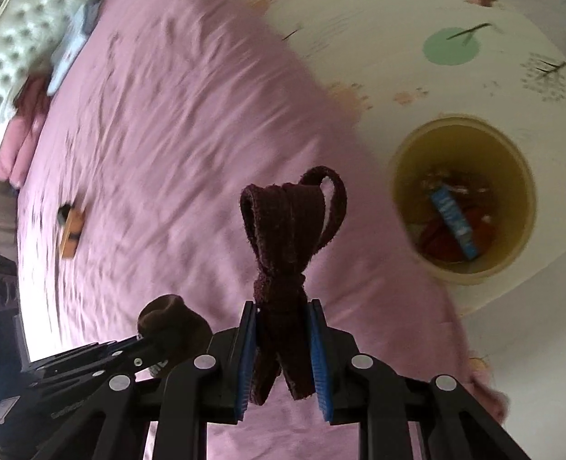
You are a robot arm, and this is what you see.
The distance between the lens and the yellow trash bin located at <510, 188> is 40.5 centimetres.
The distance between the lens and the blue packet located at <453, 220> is 53.9 centimetres.
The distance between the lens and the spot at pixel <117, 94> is 47.4 centimetres.
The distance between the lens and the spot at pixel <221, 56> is 33.2 centimetres.
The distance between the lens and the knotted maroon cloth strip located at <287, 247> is 10.7 centimetres.
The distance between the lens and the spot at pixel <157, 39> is 42.5 centimetres.
